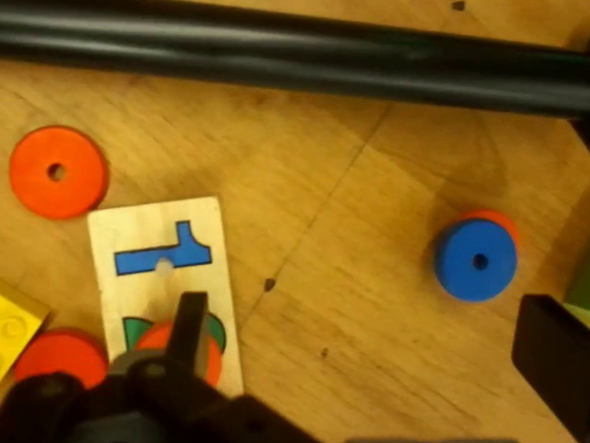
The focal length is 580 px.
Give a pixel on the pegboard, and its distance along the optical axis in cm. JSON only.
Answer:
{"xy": [144, 298], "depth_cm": 22.7}

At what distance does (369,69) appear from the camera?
20.5cm

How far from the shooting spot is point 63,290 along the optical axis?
0.755 ft

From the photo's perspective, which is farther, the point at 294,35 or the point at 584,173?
the point at 584,173

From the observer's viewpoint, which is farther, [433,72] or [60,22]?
[433,72]

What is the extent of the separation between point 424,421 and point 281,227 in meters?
0.117

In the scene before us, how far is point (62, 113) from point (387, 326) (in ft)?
0.556

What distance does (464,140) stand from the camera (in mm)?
270

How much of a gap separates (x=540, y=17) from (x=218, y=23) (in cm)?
15.8

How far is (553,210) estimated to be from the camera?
0.935ft

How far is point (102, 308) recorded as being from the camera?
22.3 cm

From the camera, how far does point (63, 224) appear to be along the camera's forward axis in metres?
0.228

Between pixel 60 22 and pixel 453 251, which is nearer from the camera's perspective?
pixel 60 22

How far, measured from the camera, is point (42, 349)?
220 millimetres

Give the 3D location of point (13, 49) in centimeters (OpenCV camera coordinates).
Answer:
(-9.3, -5.7, 18.6)

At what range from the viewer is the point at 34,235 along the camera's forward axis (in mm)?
226

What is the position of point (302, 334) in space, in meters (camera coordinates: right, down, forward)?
(0.003, 0.051, 0.260)

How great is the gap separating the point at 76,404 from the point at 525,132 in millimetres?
241
